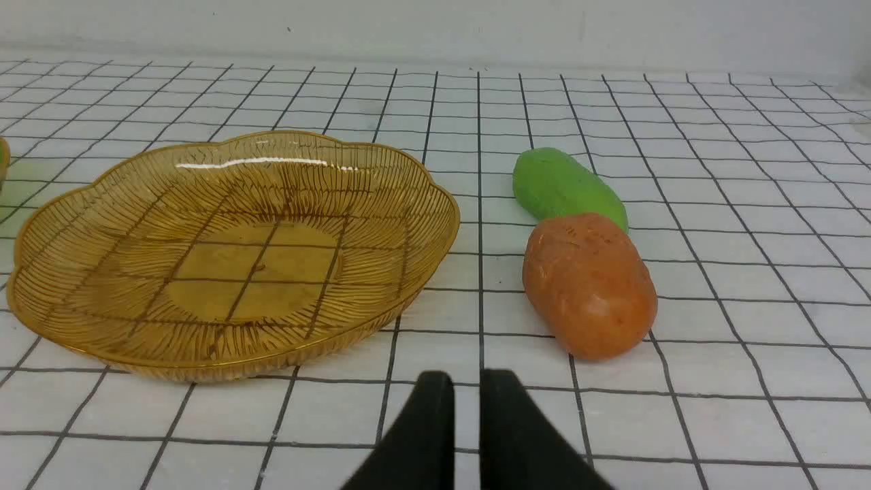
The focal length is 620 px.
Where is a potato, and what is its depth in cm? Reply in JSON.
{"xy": [590, 293], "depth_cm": 30.2}
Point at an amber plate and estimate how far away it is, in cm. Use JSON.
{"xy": [243, 249], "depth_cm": 41.2}
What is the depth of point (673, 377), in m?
0.325
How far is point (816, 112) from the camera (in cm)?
65.4
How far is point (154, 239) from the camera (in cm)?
41.5
